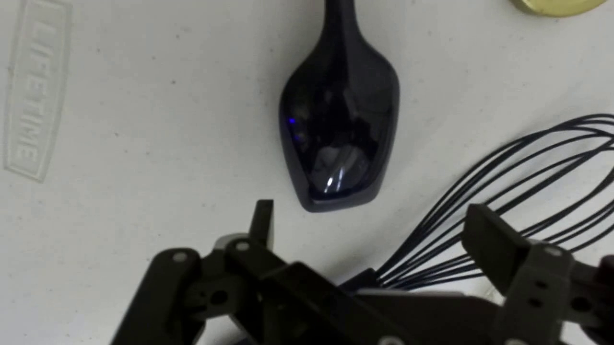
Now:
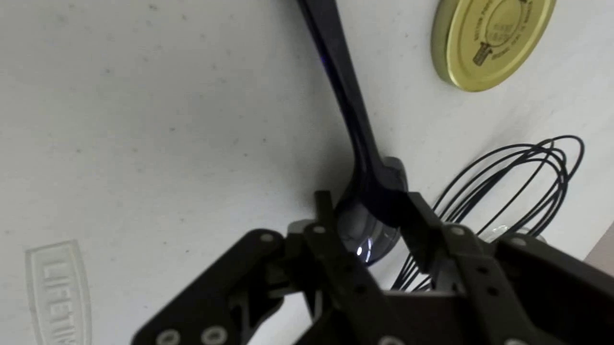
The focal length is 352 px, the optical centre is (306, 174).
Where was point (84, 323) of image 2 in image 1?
[53, 119]
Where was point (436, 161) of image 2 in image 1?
[483, 108]
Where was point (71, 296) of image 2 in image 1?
[49, 75]
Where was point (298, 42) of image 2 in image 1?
out of view
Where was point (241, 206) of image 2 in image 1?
[243, 52]
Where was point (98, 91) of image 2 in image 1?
out of view
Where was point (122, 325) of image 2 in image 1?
[88, 144]
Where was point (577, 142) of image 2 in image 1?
out of view
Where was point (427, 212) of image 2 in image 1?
on the gripper
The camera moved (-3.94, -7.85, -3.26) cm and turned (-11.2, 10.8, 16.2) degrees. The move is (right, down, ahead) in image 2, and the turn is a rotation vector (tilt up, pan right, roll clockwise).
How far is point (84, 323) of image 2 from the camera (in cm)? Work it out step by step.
Same point in image 1: (53, 119)
Lens distortion: small
With the camera's turn undone = (53, 119) rotated by (11.2, -10.8, -16.2) degrees = (-94, 131)
Parallax in y = 131 - 323 = -192 px
Pixels from centre = 131 - 174 = -43 px
Depth = (focal length * move down - pixels from centre * move ahead) / parallax = (352 * (-7.85) - (-43) * (-3.26)) / (-192) = (-2763.2 - 140.18) / (-192) = -2903.38 / (-192) = 15.1 cm
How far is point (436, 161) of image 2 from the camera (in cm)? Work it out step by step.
Same point in image 1: (483, 108)
Lens distortion: small
With the camera's turn undone = (483, 108) rotated by (11.2, -10.8, -16.2) degrees = (382, 2)
Parallax in y = 2 - 161 = -159 px
Pixels from centre = 2 - 174 = -172 px
Depth = (focal length * move down - pixels from centre * move ahead) / parallax = (352 * (-7.85) - (-172) * (-3.26)) / (-159) = (-2763.2 - 560.72) / (-159) = -3323.92 / (-159) = 20.9 cm
